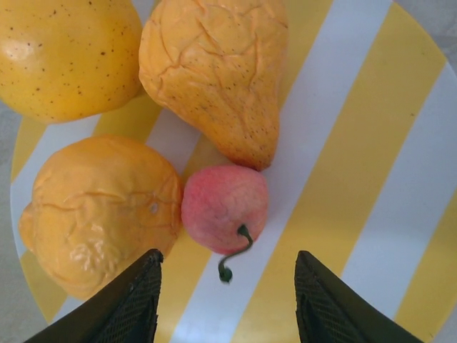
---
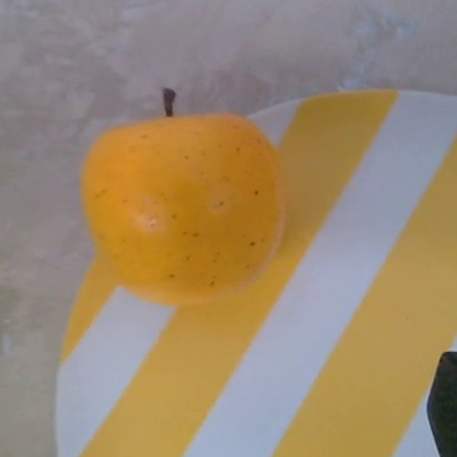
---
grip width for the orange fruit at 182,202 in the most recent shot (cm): 7.1
